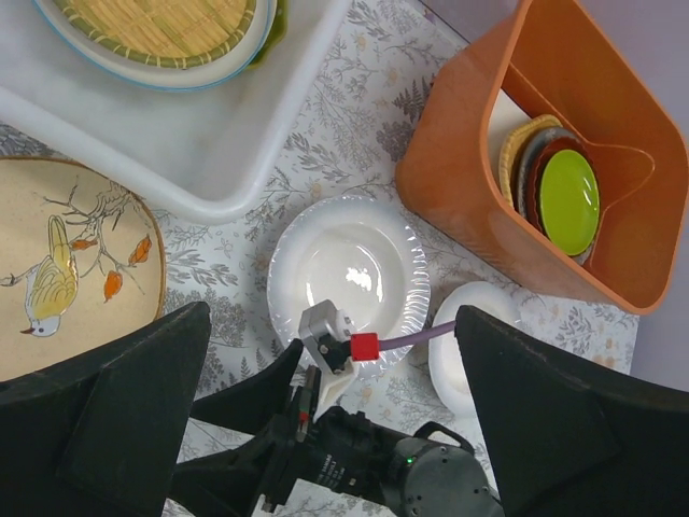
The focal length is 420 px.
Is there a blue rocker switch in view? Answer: No
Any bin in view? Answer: Yes
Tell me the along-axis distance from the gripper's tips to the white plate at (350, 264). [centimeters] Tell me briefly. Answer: 23.9 centimeters.
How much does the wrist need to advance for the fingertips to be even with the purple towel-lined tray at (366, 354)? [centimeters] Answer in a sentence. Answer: I can't tell, because I don't see any purple towel-lined tray.
